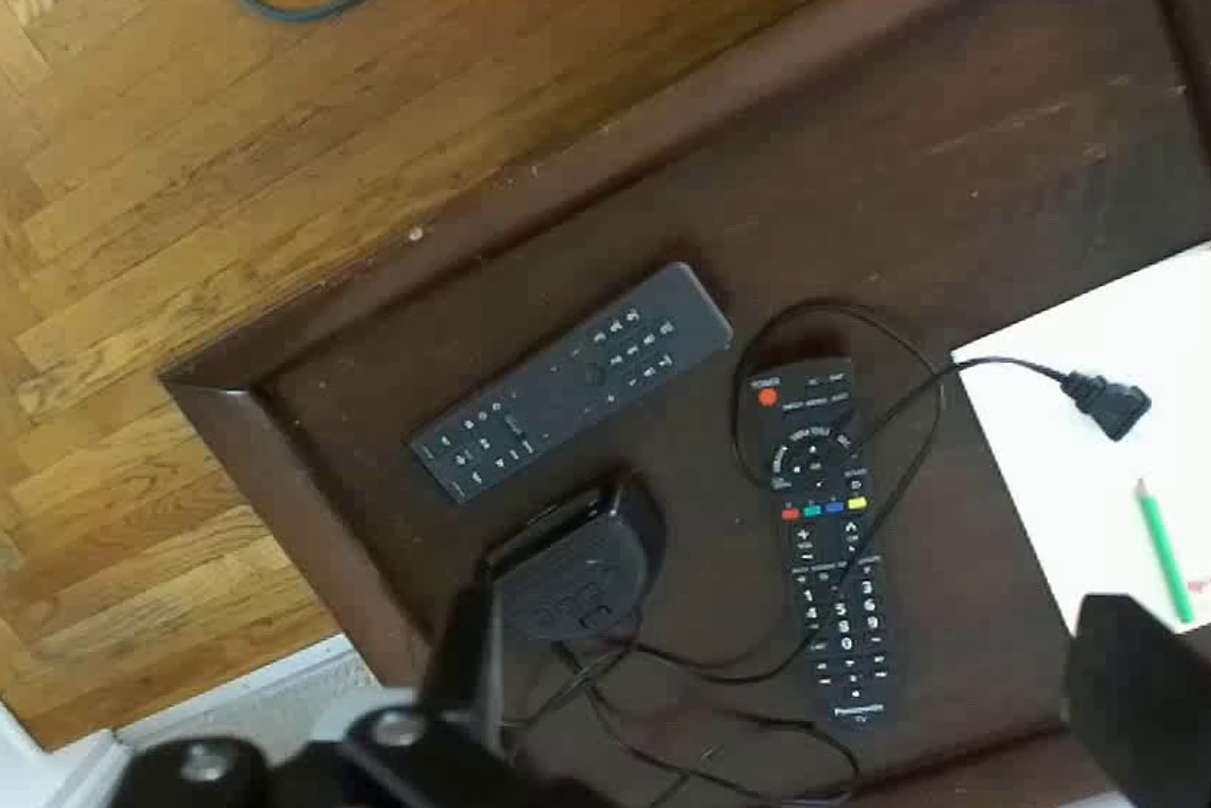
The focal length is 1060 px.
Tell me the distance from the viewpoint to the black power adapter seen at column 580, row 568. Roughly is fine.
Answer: 53 centimetres
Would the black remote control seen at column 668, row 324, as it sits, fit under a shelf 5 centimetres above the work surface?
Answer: Yes
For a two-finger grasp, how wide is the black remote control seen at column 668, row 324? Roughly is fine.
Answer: 4 centimetres
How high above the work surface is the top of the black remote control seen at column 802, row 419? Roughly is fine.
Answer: 3 centimetres
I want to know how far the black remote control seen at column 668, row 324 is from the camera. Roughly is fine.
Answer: 48 centimetres
